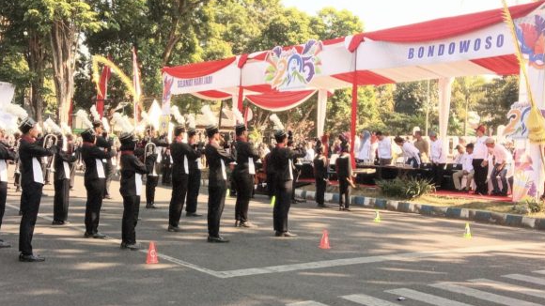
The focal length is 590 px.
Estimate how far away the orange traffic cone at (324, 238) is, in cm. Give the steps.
Endpoints: (323, 230), (326, 249)
Real size ≈ 27.9 cm
Apparent size = sqrt((326 - 323)^2 + (249 - 230)^2) = 19 px
Distance from the camera = focal length * real size / apparent size = 590 * 27.9 / 19 = 866.4 cm
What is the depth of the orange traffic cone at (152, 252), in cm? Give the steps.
Endpoints: (153, 241), (151, 264)
Real size ≈ 27.6 cm
Apparent size = sqrt((153 - 151)^2 + (264 - 241)^2) = 23 px
Distance from the camera = focal length * real size / apparent size = 590 * 27.6 / 23 = 708.0 cm
